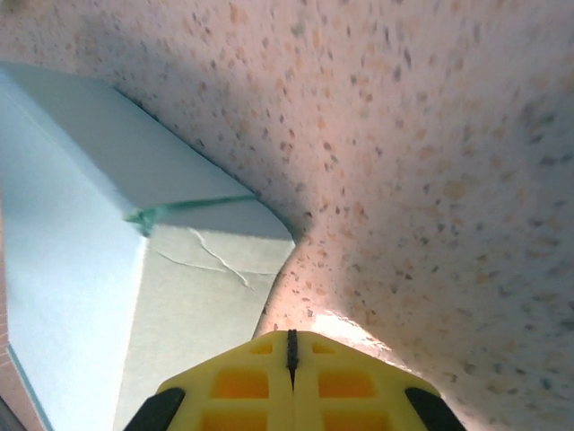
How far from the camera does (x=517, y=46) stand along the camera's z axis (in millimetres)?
67

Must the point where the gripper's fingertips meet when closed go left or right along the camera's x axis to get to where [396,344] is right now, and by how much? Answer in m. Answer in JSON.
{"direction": "right", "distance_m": 0.028}

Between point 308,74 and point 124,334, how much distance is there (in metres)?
0.087

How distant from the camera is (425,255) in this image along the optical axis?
0.084 meters

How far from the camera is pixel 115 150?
101mm

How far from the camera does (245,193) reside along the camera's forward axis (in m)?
0.111

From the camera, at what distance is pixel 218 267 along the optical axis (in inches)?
3.76

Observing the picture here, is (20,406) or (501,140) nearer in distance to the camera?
(501,140)

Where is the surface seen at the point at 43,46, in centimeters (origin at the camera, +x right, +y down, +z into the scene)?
(-13.7, -9.7, 19.5)

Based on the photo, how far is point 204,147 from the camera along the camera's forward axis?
12.7cm

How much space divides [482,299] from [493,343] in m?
0.010

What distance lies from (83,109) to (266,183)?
0.221ft

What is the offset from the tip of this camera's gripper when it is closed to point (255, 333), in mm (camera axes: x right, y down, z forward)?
(-13, 7, 34)

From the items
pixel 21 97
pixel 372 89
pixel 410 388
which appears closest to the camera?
pixel 410 388

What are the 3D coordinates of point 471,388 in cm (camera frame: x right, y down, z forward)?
(4.4, 4.0, 8.3)

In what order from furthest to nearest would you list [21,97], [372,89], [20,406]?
[20,406]
[21,97]
[372,89]

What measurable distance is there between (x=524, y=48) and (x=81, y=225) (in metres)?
0.113

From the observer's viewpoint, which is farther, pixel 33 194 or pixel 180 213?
pixel 33 194

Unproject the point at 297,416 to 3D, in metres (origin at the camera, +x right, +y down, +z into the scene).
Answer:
(0.001, 0.031, 0.054)

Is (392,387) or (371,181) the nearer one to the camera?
(392,387)

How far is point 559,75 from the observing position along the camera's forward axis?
64 millimetres

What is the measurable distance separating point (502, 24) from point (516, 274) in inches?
1.97

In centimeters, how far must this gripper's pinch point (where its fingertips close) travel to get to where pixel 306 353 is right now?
1.8

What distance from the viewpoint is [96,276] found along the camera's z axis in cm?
9.9

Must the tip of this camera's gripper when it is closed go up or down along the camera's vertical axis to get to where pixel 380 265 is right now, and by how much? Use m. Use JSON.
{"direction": "up", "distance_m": 0.022}

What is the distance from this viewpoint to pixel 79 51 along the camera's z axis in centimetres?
17.2
